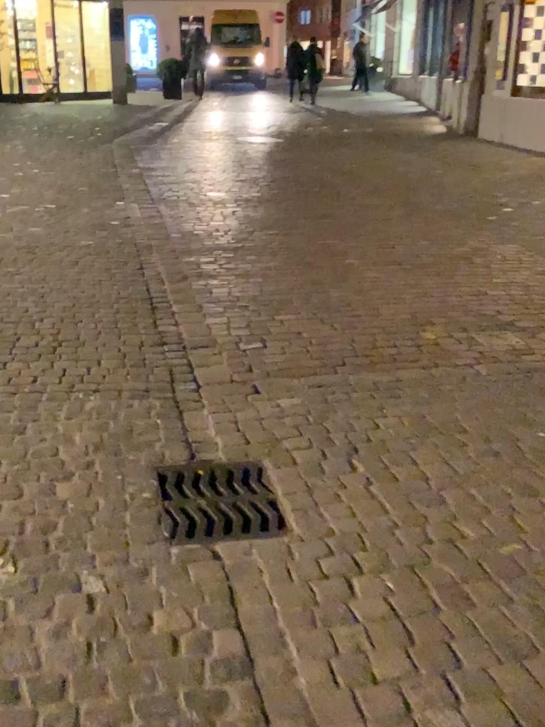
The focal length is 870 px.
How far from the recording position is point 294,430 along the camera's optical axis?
10.5ft

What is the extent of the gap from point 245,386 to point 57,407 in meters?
0.77

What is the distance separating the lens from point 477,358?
3950 mm

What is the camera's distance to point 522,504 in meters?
2.64

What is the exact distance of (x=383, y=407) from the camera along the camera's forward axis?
134 inches

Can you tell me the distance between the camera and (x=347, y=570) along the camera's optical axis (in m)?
2.31

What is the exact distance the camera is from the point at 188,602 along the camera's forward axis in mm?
2147

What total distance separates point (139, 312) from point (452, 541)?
8.25 feet

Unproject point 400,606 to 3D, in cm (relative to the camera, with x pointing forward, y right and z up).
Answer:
(215, 32, -61)

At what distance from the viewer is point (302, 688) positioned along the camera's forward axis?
186 cm

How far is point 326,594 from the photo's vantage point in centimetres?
220

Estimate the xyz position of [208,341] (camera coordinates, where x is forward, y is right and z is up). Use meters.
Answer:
(4.13, -0.30, 0.10)

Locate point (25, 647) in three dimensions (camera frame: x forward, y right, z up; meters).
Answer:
(1.93, -0.56, -0.65)

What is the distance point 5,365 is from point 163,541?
1606mm

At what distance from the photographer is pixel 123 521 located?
8.26ft
